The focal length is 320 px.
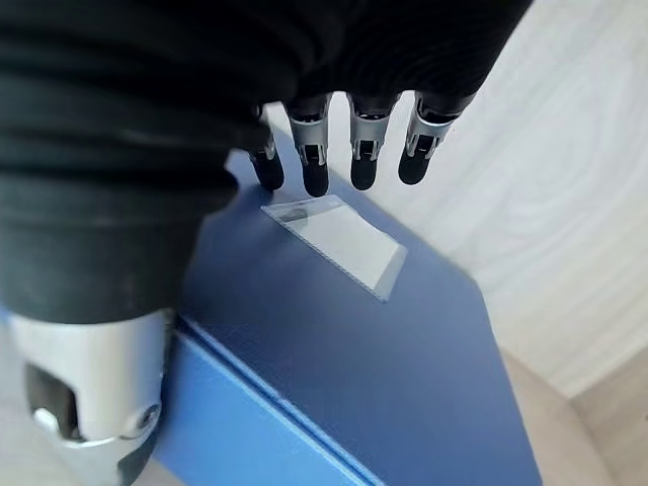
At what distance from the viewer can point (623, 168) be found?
28.2 cm

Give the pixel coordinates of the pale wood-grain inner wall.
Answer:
[547, 193]

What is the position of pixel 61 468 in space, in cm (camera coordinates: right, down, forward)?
(-7.0, 6.0, 9.1)

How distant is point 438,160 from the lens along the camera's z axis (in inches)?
12.14

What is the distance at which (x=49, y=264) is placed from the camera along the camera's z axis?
0.053 metres

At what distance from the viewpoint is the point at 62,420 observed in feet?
0.220

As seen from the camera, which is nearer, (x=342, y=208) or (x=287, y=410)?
(x=287, y=410)

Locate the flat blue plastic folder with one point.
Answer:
[334,335]

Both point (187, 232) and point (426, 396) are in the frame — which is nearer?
point (187, 232)

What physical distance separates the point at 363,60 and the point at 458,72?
0.075 feet

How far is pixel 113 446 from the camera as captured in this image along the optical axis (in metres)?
0.078

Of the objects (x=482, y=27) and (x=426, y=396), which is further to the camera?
(x=426, y=396)

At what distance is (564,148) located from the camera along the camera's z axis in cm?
28.6

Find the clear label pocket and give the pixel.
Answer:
(334,238)

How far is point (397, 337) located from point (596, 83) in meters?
0.297

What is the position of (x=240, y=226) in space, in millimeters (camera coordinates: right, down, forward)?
(-26, -12, 124)

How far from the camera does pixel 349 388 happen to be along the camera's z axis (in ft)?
0.318

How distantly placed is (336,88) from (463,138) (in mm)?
267

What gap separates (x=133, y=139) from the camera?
0.048m

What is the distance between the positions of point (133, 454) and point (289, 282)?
2.64 inches
